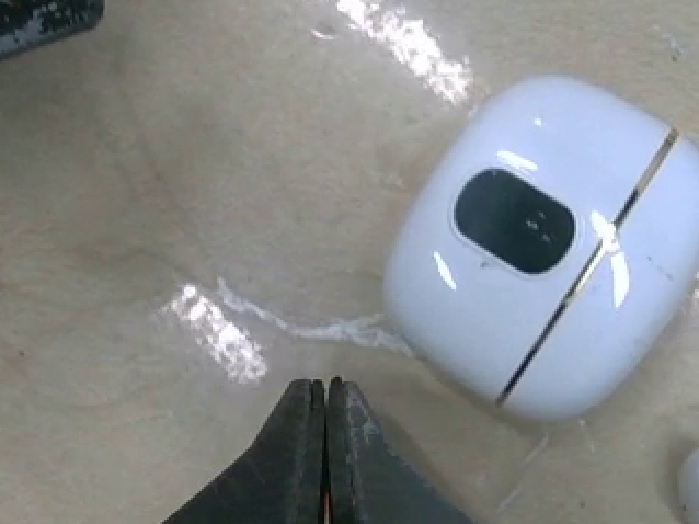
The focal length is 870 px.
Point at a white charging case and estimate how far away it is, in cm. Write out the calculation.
Location: (553, 244)
Edges: (460, 383), (642, 111)
Span in pixels = √((642 - 460)² + (383 - 111)²) = 327 px
Physical span ≈ 5.1 cm
Depth = focal length × physical span / span in pixels = 870 × 5.1 / 327 = 13.6 cm
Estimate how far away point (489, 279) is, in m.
0.135
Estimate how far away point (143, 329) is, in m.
0.172
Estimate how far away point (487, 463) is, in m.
0.157
